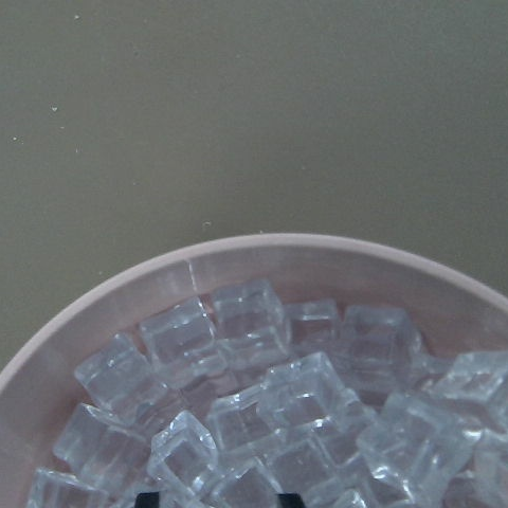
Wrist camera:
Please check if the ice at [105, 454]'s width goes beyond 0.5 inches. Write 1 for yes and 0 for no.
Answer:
1
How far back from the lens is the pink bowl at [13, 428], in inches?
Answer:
6.0 inches or so.
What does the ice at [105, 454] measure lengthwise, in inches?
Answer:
1.3 inches end to end.
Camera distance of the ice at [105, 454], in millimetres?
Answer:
Estimated at 173 millimetres.
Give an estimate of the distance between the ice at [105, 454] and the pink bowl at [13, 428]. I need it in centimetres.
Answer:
About 3.6 centimetres, straight-line.
